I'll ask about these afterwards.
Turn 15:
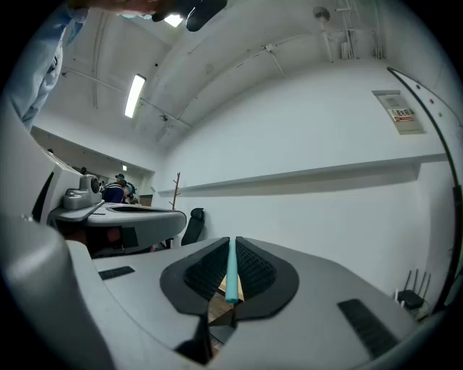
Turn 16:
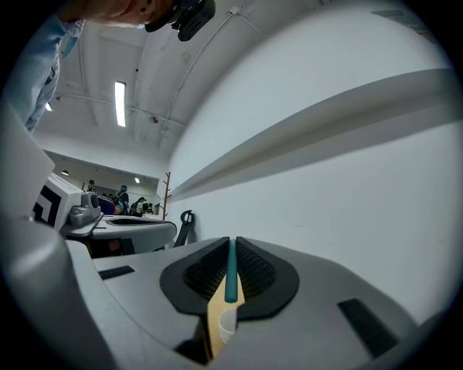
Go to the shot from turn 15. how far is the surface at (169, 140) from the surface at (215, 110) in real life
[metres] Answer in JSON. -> {"estimate_m": 2.03}
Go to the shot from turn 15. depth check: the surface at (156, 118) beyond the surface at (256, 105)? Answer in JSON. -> {"estimate": true}
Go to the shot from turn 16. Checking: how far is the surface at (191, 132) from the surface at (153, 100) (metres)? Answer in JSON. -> {"estimate_m": 1.48}
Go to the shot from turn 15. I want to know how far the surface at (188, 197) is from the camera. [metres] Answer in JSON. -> {"estimate_m": 1.96}
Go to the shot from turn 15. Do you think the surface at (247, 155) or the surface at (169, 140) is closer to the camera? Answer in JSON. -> {"estimate": "surface at (247, 155)"}
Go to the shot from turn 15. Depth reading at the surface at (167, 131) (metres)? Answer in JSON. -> {"estimate_m": 2.62}
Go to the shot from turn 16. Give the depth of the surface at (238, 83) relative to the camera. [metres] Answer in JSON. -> {"estimate_m": 0.79}
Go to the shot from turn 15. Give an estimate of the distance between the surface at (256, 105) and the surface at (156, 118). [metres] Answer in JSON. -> {"estimate_m": 2.80}
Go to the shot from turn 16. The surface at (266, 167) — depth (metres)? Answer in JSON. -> {"estimate_m": 0.61}
